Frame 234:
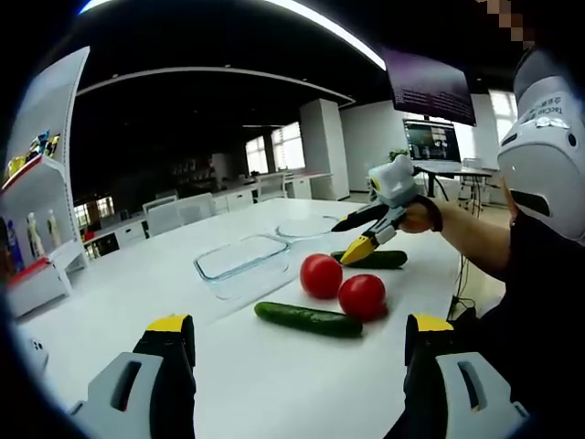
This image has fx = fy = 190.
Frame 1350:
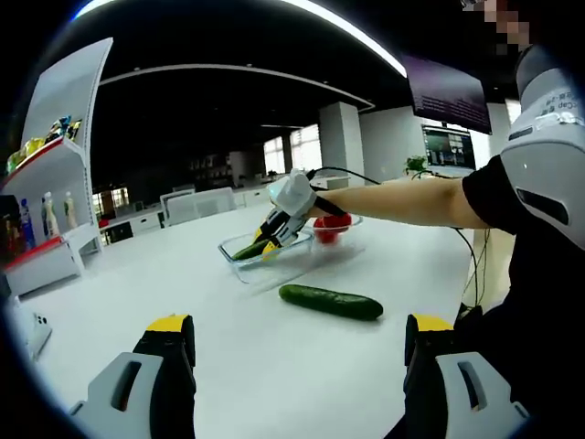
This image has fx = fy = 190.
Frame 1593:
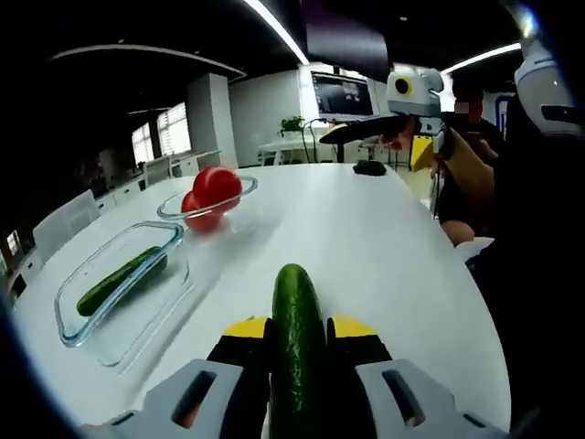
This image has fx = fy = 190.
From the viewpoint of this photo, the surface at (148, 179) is 187 centimeters away.
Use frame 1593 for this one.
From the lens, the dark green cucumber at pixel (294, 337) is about 8 centimeters away.
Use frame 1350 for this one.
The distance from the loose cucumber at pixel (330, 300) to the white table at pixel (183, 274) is 35 centimeters.
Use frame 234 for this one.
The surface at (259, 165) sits 475 centimeters from the camera.
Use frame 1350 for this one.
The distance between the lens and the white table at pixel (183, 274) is 39 centimeters.
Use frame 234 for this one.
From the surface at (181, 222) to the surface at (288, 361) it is 111 centimeters.
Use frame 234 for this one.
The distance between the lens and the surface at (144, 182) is 279 centimeters.
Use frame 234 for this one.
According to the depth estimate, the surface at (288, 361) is 19 centimeters from the camera.
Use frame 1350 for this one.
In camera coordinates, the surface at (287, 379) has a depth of 15 centimeters.
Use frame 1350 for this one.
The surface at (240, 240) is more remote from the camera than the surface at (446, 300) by 22 centimeters.
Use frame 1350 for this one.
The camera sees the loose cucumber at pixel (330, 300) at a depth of 25 centimeters.
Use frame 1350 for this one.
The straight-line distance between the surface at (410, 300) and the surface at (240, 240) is 38 centimeters.
